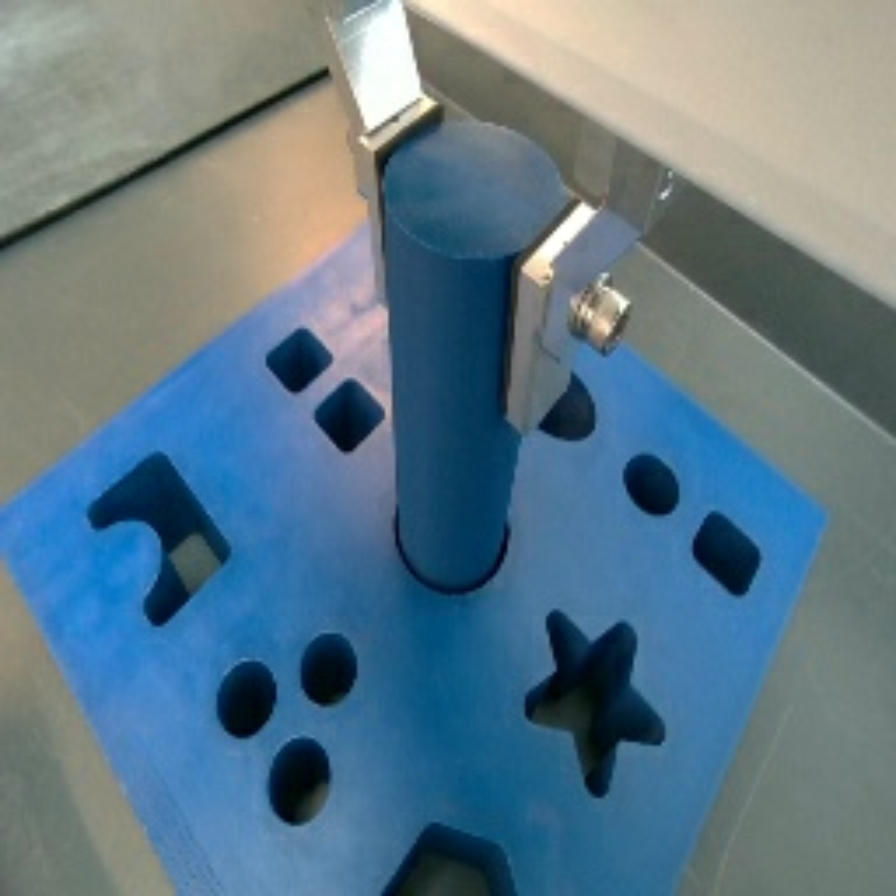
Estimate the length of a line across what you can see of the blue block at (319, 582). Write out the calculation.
True size ≈ 25.1 cm
Edges: (56, 467), (725, 761)
Size in pixels = √((725 - 56)² + (761 - 467)²) = 731 px
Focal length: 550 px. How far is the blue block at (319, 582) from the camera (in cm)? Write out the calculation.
Depth = focal length × true size / size in pixels = 550 × 25.1 / 731 = 18.9 cm
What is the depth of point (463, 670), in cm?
18.3
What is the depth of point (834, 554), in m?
0.271
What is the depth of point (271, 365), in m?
0.243
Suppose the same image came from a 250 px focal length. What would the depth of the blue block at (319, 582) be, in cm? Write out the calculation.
Depth = focal length × true size / size in pixels = 250 × 25.1 / 731 = 8.6 cm
